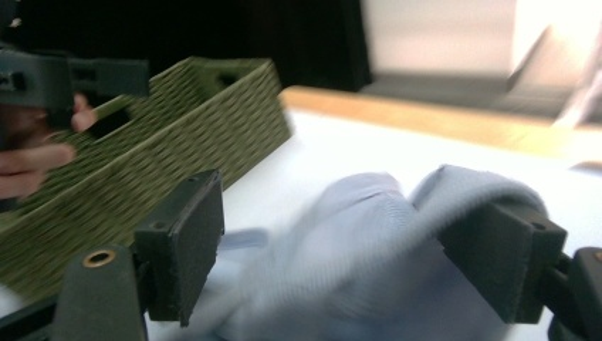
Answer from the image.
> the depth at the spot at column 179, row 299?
Depth: 0.071 m.
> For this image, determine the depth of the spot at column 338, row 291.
Depth: 0.109 m.
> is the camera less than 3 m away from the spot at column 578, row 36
Yes.
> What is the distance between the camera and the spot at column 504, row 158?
Estimated at 0.326 m.
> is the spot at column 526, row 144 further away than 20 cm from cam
Yes.
